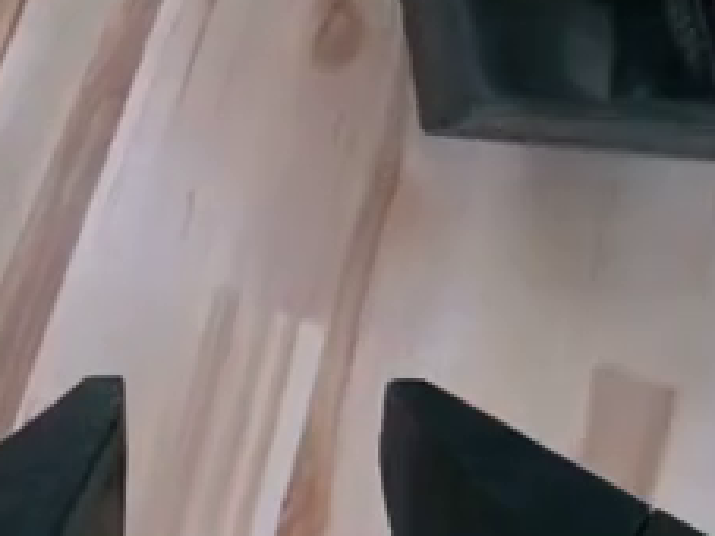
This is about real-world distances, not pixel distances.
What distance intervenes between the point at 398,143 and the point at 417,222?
3.0 centimetres

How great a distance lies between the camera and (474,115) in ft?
1.14

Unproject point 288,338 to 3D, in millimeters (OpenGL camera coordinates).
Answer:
(-24, -23, -338)

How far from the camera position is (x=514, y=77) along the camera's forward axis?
1.294 ft

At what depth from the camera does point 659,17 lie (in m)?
0.42

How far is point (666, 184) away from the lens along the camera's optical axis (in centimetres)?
40.3

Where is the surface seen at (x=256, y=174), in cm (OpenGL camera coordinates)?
(-3.5, 3.2, -35.1)

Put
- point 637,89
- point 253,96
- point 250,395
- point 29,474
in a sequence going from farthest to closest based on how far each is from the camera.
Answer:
1. point 637,89
2. point 253,96
3. point 250,395
4. point 29,474

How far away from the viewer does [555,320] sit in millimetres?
372

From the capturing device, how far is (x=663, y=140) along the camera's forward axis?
15.02 inches

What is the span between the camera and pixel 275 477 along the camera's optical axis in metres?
0.32

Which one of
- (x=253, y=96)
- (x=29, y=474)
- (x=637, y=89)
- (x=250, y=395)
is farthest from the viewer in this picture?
(x=637, y=89)

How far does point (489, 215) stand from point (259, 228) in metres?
0.08

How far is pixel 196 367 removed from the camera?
325mm

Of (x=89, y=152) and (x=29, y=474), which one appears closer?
(x=29, y=474)

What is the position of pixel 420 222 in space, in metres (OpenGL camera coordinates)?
(0.020, 0.016, -0.366)

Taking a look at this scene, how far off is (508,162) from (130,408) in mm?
164

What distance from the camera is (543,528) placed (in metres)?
0.07

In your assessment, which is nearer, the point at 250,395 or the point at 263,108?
the point at 250,395

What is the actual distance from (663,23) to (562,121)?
10.1cm

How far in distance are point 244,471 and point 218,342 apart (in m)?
0.04

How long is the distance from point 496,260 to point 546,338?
3.2cm

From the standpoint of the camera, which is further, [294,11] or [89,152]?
[294,11]
